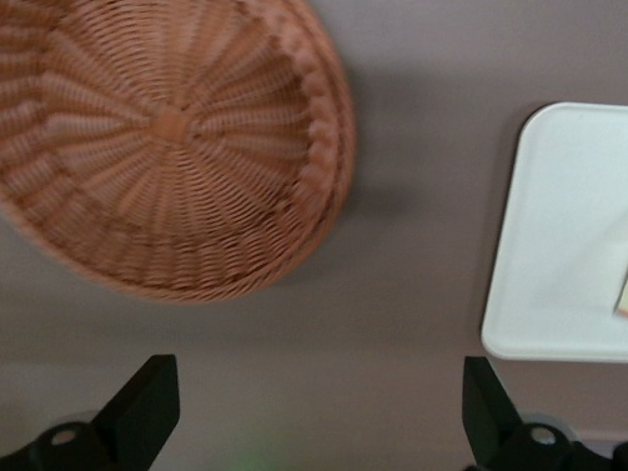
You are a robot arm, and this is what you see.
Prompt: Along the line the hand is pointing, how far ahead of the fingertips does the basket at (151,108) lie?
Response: The forward offset of the basket at (151,108) from the gripper's fingertips along the tool axis is 0.246 meters.

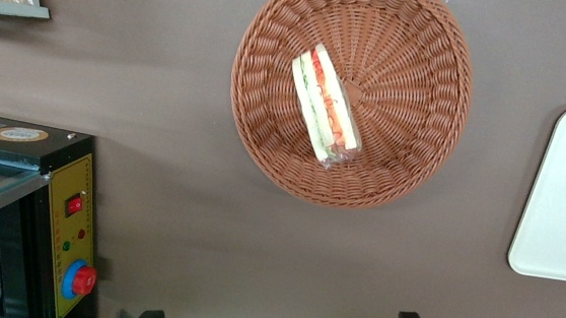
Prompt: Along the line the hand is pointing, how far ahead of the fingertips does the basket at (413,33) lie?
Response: The forward offset of the basket at (413,33) from the gripper's fingertips along the tool axis is 0.363 meters.

